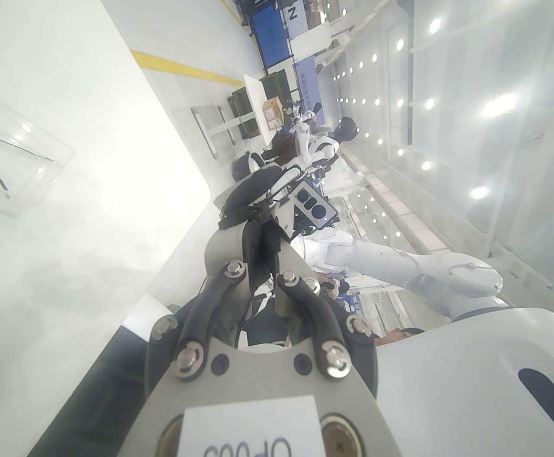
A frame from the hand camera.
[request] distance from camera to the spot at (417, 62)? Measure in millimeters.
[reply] Roughly 4612 mm
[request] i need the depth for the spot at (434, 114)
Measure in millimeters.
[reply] Roughly 4590 mm
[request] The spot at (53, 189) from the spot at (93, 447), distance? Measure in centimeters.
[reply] Roughly 62.3 cm
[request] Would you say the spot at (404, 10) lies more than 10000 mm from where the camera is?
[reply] Nope
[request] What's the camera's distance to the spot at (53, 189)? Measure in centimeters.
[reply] Roughly 26.2 cm
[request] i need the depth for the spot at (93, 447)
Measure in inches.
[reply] Roughly 18.1 in
